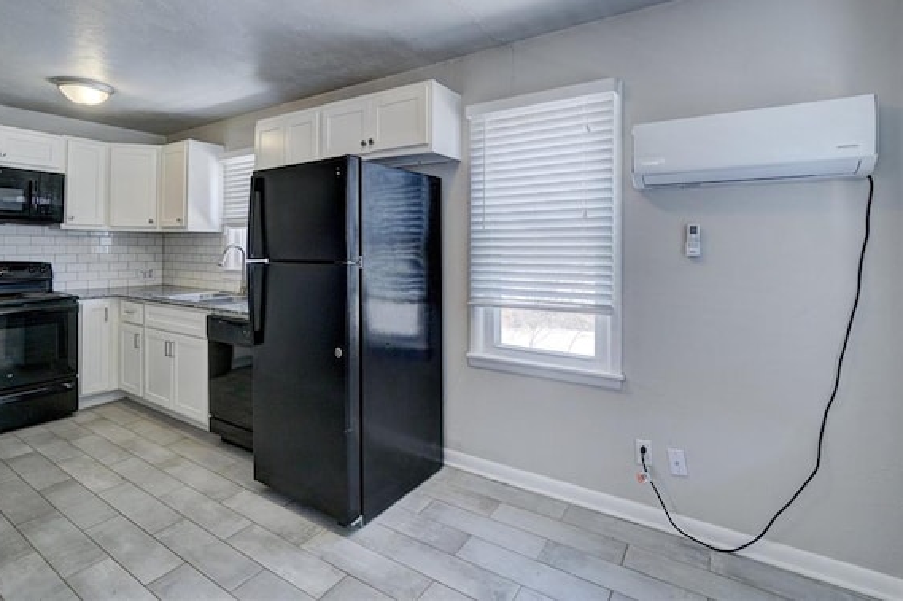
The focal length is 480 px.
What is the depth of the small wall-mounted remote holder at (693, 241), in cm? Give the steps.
Endpoints: (692, 223), (692, 258)
Real span ≈ 15.3 cm
Apparent span = 258 − 223 = 35 px
Distance = focal length × real span ÷ apparent span = 480 × 15.3 ÷ 35 = 209.8 cm
